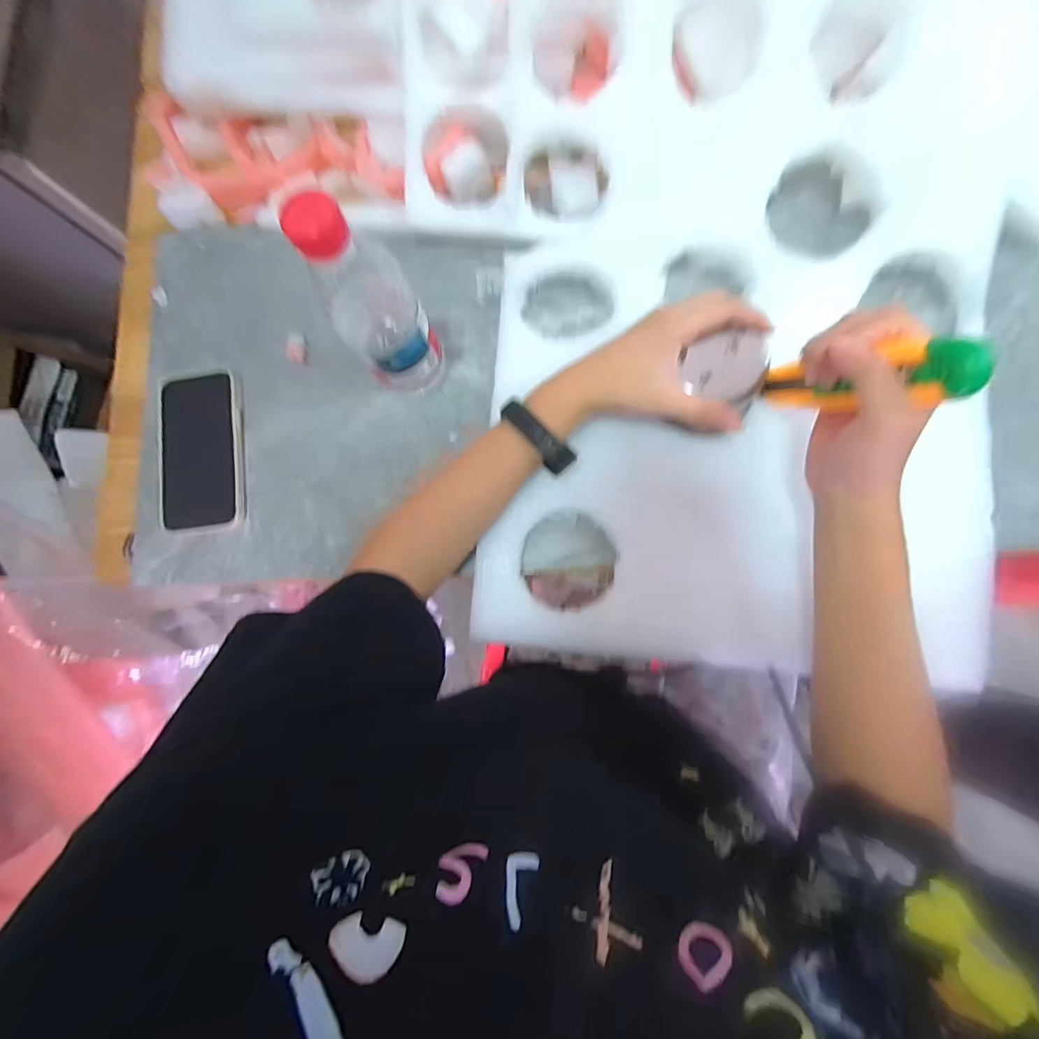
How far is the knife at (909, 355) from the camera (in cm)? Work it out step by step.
Edges: (763, 378), (994, 365)
Real size across the view ≈ 13.3 cm
Apparent size = sqrt((994 - 763)^2 + (378 - 365)^2) = 231 px
Focal length ≈ 450 px
Depth = focal length * real size / apparent size = 450 * 13.3 / 231 = 25.9 cm
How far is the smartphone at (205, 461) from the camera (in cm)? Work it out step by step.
Edges: (197, 375), (202, 530)
Real size across the view ≈ 14.3 cm
Apparent size = sqrt((202 - 197)^2 + (530 - 375)^2) = 155 px
Depth = focal length * real size / apparent size = 450 * 14.3 / 155 = 41.5 cm
